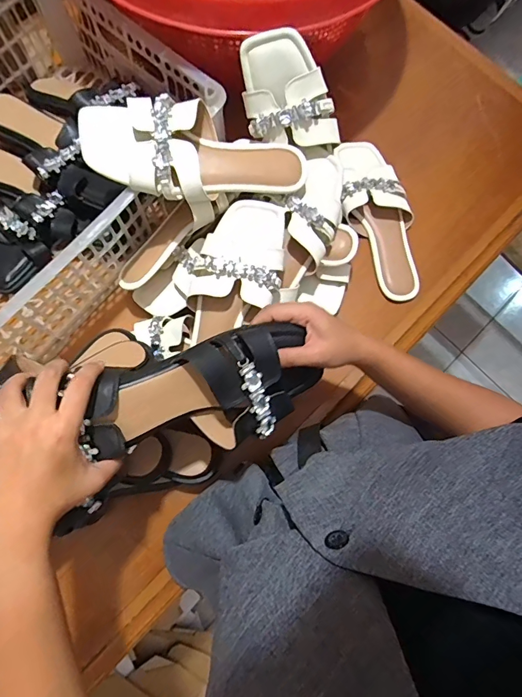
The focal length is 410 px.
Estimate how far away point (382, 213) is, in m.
0.559
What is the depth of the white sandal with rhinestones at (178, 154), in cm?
44.9
